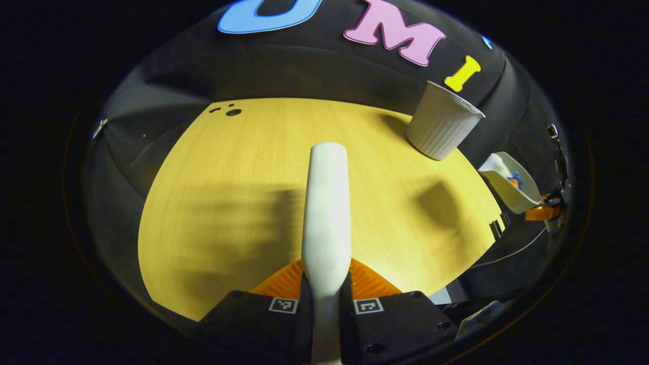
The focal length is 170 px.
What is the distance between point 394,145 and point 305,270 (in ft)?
1.453

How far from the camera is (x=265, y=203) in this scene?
25.2 centimetres

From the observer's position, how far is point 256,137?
35.3cm

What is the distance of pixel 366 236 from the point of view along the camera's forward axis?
246 millimetres

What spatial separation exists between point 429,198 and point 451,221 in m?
0.090

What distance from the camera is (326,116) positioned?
1.522ft

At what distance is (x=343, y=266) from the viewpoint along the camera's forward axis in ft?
0.321

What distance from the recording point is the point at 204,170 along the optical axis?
0.869ft

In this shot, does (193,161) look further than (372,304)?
Yes

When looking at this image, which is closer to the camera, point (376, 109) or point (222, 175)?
point (222, 175)

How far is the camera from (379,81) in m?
0.464

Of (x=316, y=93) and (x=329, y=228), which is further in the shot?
(x=316, y=93)

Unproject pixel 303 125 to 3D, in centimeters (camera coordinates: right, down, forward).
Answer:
(-5.5, -18.9, 41.2)

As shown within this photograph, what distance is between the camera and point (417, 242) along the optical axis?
0.249m

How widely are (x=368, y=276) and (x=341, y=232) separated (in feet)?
0.145

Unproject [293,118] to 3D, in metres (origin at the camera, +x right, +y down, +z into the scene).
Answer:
(-0.088, -0.224, 0.428)

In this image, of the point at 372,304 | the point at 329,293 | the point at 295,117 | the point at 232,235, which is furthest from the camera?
the point at 295,117

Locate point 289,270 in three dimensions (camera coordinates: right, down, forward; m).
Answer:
(-0.027, 0.074, 0.109)

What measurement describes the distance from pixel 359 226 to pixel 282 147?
0.247 meters

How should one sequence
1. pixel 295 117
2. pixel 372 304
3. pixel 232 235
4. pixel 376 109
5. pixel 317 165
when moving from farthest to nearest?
1. pixel 376 109
2. pixel 295 117
3. pixel 232 235
4. pixel 317 165
5. pixel 372 304

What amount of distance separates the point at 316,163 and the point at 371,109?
59.1 cm

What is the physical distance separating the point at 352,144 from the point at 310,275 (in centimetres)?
36.1

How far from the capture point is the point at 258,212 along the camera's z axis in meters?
0.240
